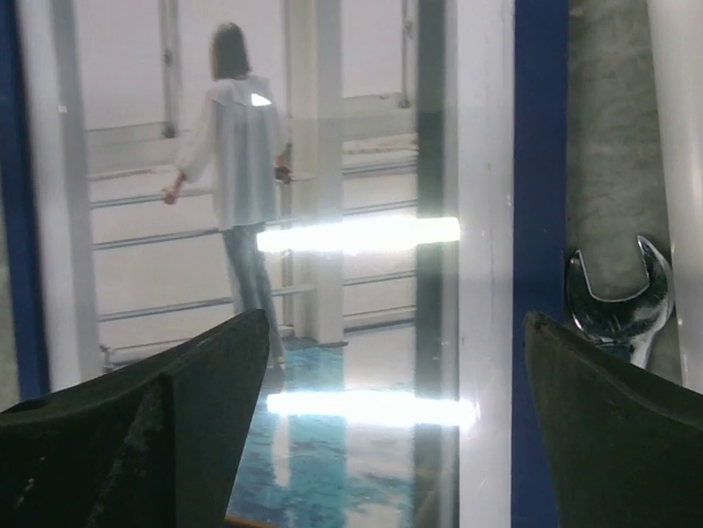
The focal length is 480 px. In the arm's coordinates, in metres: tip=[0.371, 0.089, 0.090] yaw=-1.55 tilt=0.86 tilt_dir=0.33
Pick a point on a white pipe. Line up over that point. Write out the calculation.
White pipe: at (702, 198)
Going straight down, the gripper lands at: (454, 293)
Gap right in the picture ≈ 0.095 m
Gap up in the picture ≈ 0.040 m
Picture right, in the arm's axes = (cos(yaw), sin(yaw)) = (cos(-1.55), sin(-1.55)) = (0.021, -1.000)
Picture up, in the arm's axes = (-sin(yaw), cos(yaw)) = (1.000, 0.021)
Move = gap right × picture right + gap up × picture up = 0.095 × (0.021, -1.000) + 0.040 × (1.000, 0.021) = (0.042, -0.094) m
Goal = tip + move = (0.371, 0.089) + (0.042, -0.094) = (0.413, -0.005) m
Distance to move = √(0.042² + (-0.094)²) = 0.103 m
Already lined up (within 0.02 m)? 0.103 ≥ 0.02, so no
